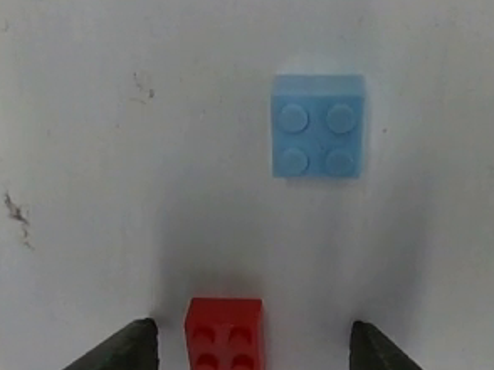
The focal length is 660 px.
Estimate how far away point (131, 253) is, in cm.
14.4
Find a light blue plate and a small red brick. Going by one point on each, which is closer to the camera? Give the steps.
Light blue plate: at (320, 125), depth: about 11.5 cm
Small red brick: at (224, 352), depth: about 14.5 cm
Comparison: 11.5 < 14.5
Closer: light blue plate
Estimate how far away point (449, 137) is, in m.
0.123
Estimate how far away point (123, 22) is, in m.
0.117
